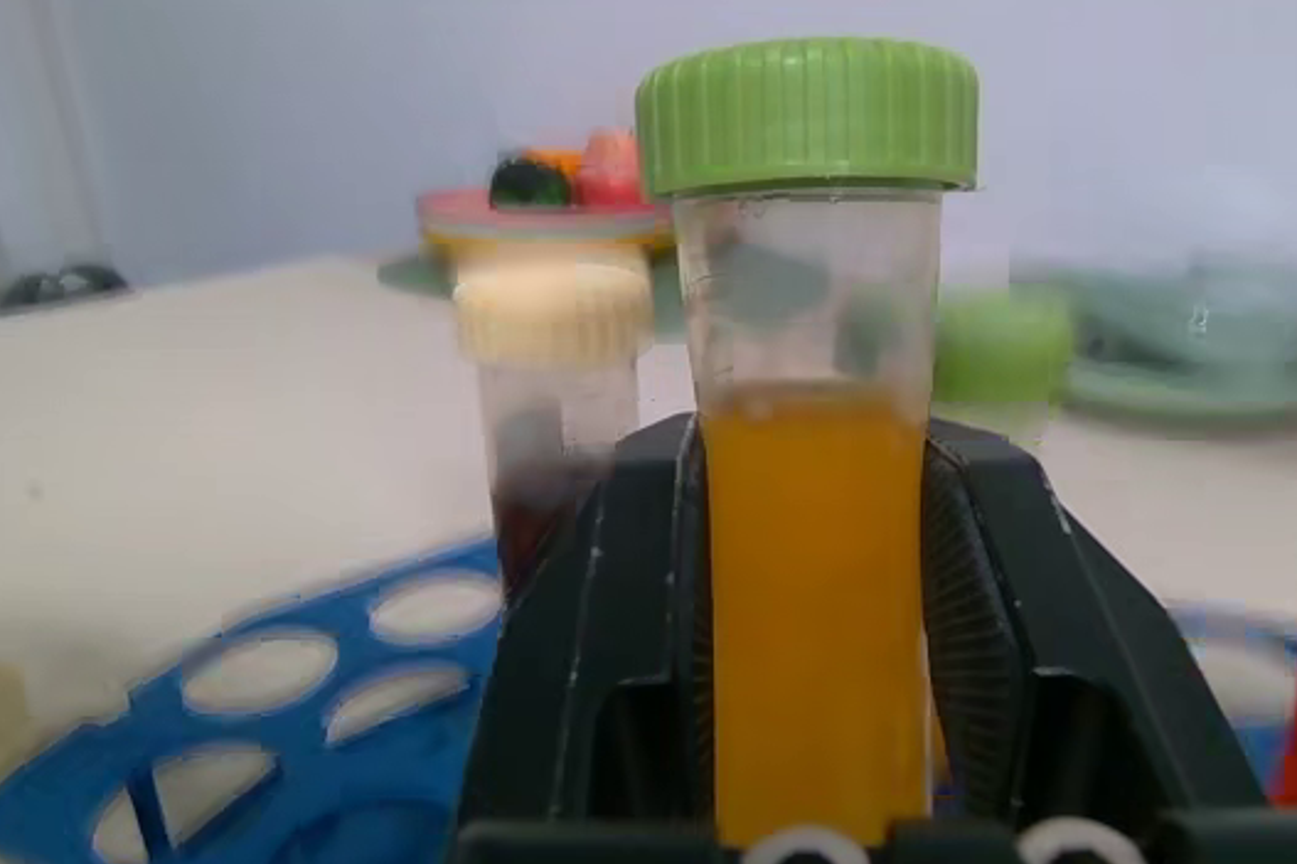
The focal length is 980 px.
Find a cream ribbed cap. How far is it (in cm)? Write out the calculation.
Position in the image: (554, 311)
Edge pixels: (458, 311), (650, 311)
Size in the image = 650 - 458 = 192 px
Real size: about 3.2 cm
Distance from the camera = focal length * real size / size in the image = 980 * 3.2 / 192 = 16.3 cm
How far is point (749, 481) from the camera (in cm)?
8.9
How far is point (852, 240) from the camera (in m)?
0.083
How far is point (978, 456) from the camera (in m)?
0.089
